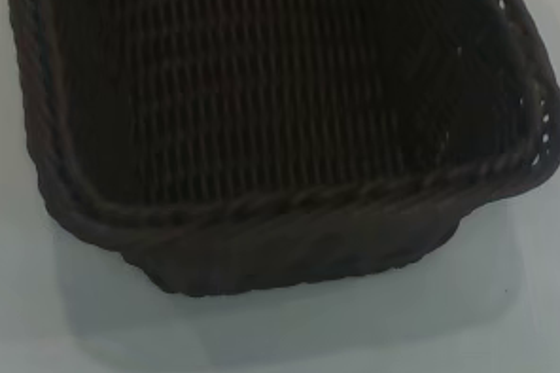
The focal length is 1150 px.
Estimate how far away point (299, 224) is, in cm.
38.9
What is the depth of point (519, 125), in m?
0.414
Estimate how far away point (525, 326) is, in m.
0.495
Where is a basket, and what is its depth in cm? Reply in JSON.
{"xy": [286, 69], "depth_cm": 54.8}
